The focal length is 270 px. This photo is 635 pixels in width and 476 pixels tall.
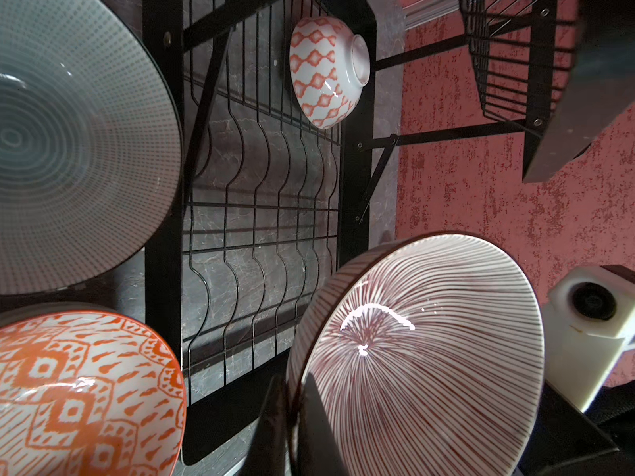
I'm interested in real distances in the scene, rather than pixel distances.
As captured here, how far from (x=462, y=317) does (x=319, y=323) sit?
89 mm

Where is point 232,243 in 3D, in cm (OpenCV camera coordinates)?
(-8.9, 0.6, 27.1)

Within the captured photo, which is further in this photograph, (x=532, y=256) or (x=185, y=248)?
(x=532, y=256)

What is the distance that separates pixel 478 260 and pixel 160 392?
18.2 centimetres

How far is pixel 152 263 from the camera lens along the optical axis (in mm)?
167

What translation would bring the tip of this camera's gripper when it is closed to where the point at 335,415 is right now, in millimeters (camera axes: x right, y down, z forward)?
(18, 28, 35)

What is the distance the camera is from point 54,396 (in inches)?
5.39

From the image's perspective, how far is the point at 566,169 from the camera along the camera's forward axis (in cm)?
57.6

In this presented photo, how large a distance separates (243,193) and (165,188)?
0.485 ft

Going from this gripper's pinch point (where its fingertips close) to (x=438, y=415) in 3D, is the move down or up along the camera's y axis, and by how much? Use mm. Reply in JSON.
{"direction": "down", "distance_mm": 31}

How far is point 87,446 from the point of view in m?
0.14

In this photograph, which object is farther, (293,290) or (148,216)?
(293,290)

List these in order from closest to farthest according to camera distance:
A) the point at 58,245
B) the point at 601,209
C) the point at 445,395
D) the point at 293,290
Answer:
the point at 58,245
the point at 445,395
the point at 293,290
the point at 601,209

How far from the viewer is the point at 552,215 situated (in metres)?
0.59

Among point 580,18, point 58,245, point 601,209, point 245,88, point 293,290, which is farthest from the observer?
point 601,209

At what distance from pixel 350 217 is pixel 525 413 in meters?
0.29

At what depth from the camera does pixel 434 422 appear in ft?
0.45

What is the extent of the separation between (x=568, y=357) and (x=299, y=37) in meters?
0.34

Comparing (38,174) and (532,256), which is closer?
(38,174)

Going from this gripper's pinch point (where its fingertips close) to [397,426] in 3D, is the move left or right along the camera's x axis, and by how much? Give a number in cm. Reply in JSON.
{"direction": "right", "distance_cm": 4.9}

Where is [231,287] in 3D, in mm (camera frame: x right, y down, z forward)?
(-92, 48, 274)

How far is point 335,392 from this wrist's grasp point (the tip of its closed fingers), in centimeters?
4.7

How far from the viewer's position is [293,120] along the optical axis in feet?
1.12

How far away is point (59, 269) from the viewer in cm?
10.2

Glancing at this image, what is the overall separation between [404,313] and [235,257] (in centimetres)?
18.7

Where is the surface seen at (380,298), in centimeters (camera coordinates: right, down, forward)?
(3.0, 2.8, 13.7)

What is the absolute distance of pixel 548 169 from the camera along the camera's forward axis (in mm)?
206
